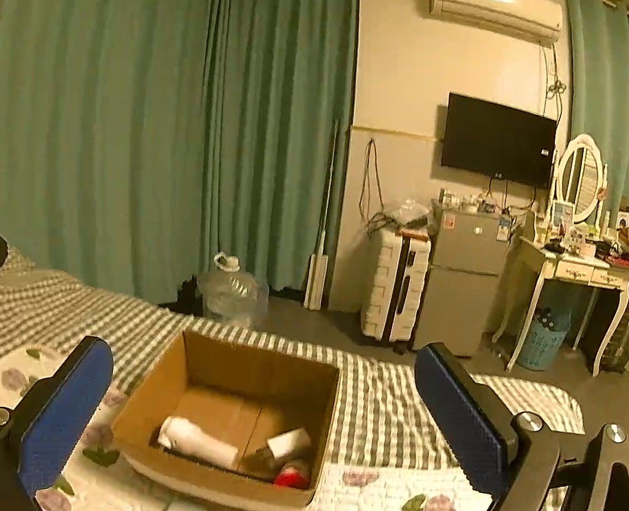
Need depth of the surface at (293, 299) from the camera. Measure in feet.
8.1ft.
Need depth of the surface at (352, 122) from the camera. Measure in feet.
6.7ft.
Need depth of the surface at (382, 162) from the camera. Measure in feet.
6.8ft.
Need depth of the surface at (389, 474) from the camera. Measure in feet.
1.3ft.
